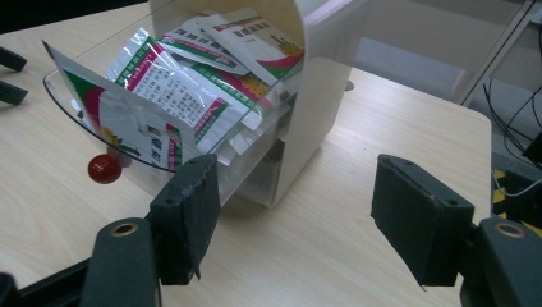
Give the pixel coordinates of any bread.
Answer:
This photo doesn't show any bread.
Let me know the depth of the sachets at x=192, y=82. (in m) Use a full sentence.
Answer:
The distance from the camera to the sachets at x=192, y=82 is 0.157 m.
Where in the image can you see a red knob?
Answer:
x=104, y=168
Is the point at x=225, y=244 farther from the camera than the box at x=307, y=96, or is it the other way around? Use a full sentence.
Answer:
Of the point at x=225, y=244 and the box at x=307, y=96, the more distant from the viewpoint is the point at x=225, y=244.
